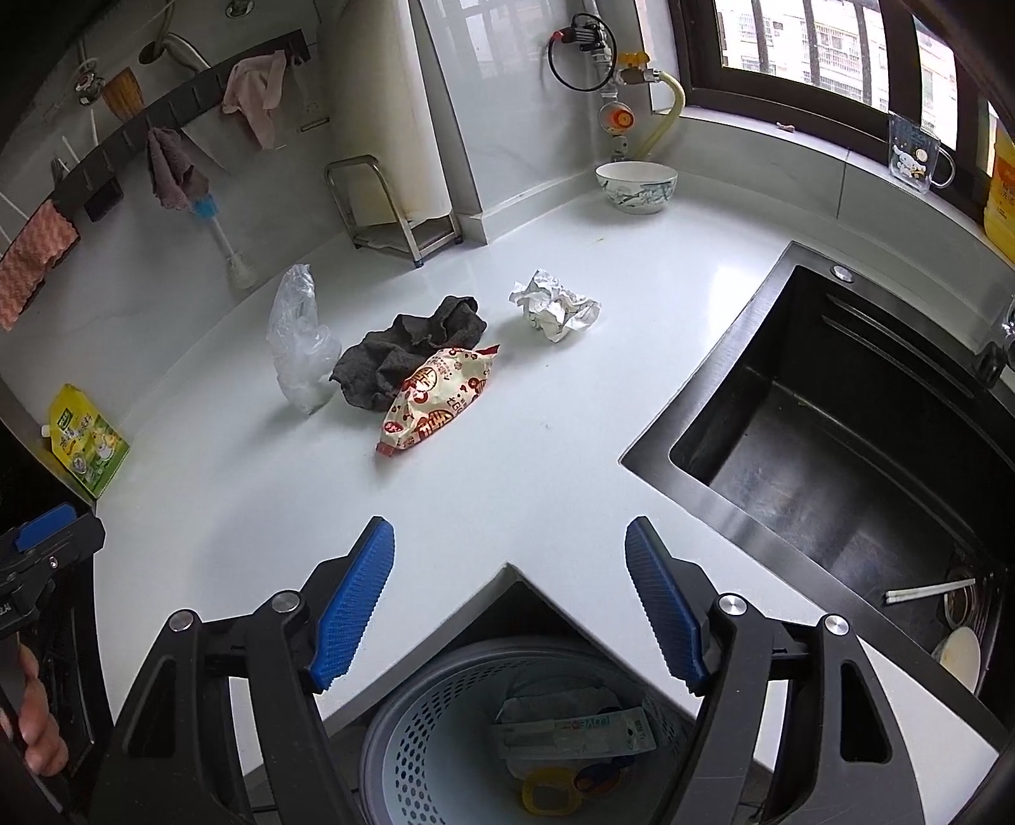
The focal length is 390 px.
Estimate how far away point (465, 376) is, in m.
0.299
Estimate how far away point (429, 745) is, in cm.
27.5
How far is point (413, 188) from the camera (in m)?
0.367
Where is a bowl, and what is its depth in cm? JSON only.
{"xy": [636, 186], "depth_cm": 40.9}
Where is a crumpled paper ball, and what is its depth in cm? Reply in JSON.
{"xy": [556, 305], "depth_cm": 30.8}
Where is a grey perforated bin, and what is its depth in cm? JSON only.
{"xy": [438, 730], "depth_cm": 29.0}
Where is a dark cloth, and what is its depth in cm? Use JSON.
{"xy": [406, 353], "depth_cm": 32.0}
